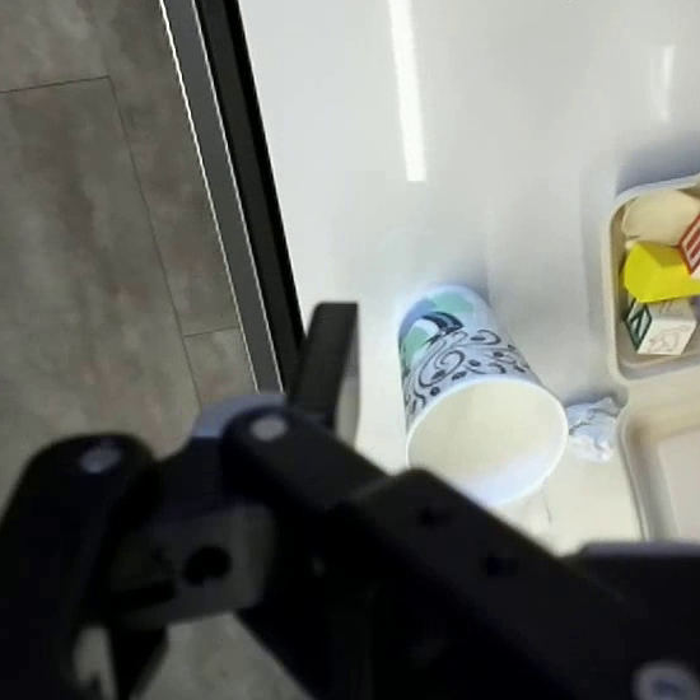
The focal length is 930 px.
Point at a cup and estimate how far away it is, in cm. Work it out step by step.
Position in the image: (485, 421)
Edge pixels: (402, 322), (530, 494)
Apparent size = √((530 − 402)² + (494 − 322)²) = 214 px
Physical size ≈ 12.2 cm
Depth = focal length × physical size / apparent size = 930 × 12.2 / 214 = 53.0 cm
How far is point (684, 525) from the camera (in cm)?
63.5
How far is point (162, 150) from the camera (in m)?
1.42
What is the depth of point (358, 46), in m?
0.49
